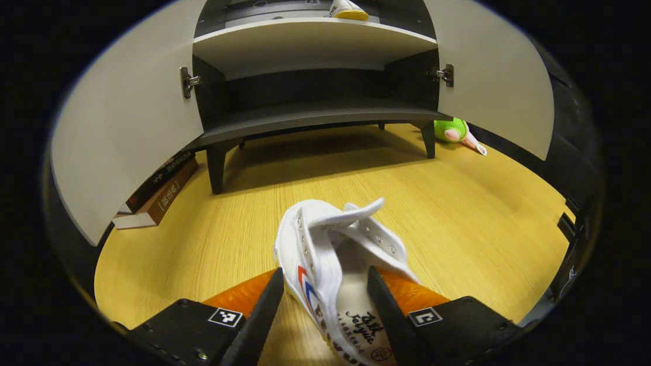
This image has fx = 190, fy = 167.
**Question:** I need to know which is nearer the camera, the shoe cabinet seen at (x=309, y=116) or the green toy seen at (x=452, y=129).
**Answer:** Closer: the shoe cabinet

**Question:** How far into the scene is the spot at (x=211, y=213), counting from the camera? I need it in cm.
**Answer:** It's about 26 cm away.

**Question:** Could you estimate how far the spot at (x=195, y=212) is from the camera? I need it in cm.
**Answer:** Roughly 26 cm from the viewpoint.

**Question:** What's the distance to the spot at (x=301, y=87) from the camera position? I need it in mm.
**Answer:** 433 mm from the camera.

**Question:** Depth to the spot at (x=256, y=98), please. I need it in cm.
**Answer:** Maybe 42 cm.

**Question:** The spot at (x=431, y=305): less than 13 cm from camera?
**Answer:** Yes

